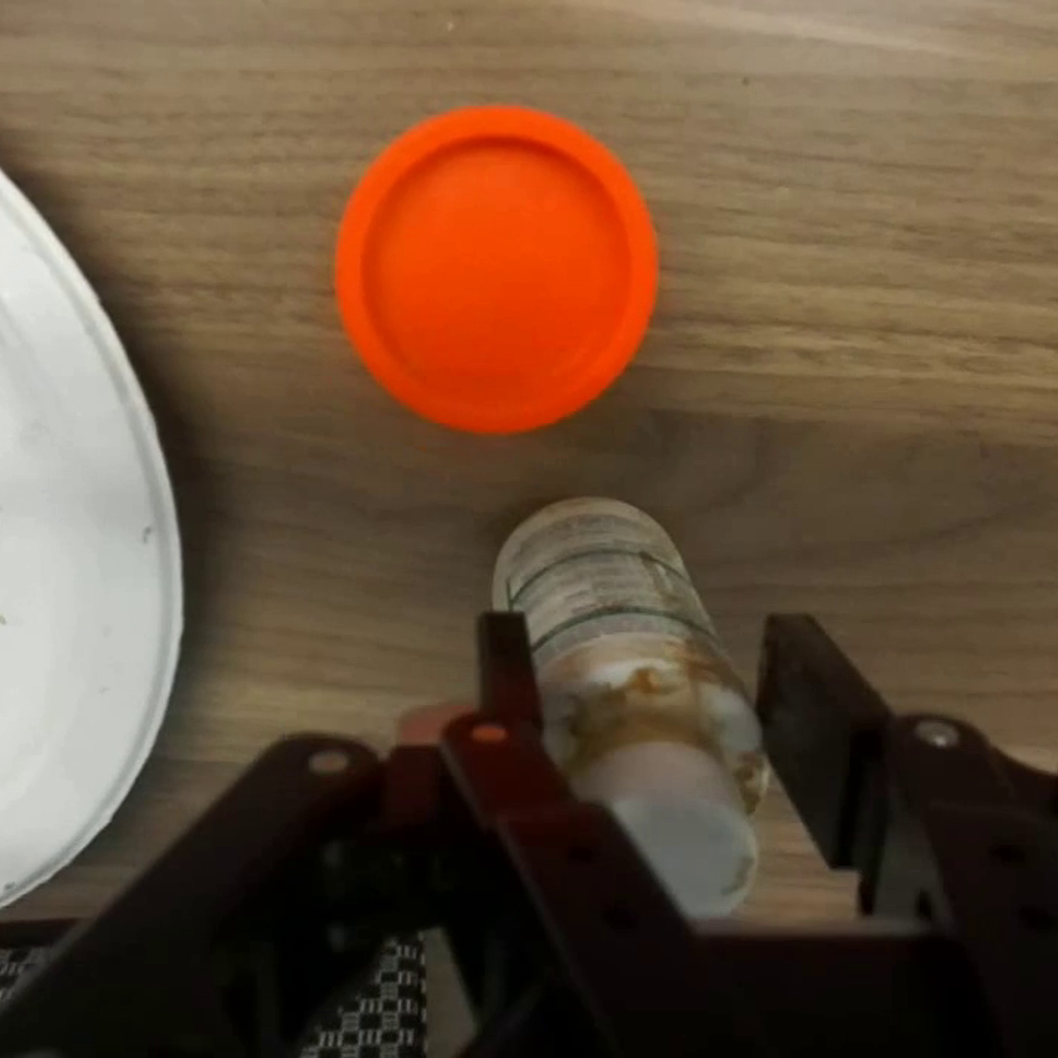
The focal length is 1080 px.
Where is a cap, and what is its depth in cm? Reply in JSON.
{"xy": [661, 783], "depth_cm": 14.3}
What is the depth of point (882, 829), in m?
0.124
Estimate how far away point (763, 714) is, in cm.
16.7
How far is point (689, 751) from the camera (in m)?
0.149
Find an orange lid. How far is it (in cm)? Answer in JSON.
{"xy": [498, 244], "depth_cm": 17.0}
